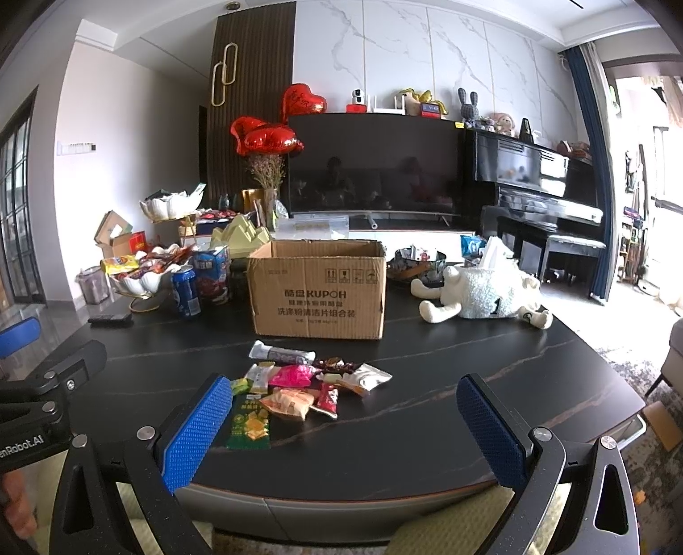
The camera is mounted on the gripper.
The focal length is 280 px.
From pixel 548,353, how far is pixel 404,382, in metres? Round it.

0.31 m.

Please report the distance between the lens and pixel 253,493. Use metres. Round it.

0.21 m.

Pixel 560,334 and pixel 179,86: which of them is farther from the lens?

Pixel 179,86.

Which of pixel 425,400 and pixel 548,353 is at the greater distance from the camera?

Pixel 548,353.

nearer the camera? pixel 404,382 or pixel 346,331

Pixel 404,382.

Based on this photo, what's the distance between pixel 346,331 and pixel 425,400, in metres? Round it.

0.19 m.

Give me the direct distance from pixel 253,493 to pixel 560,334. Use metres. Round it.

0.64 m.

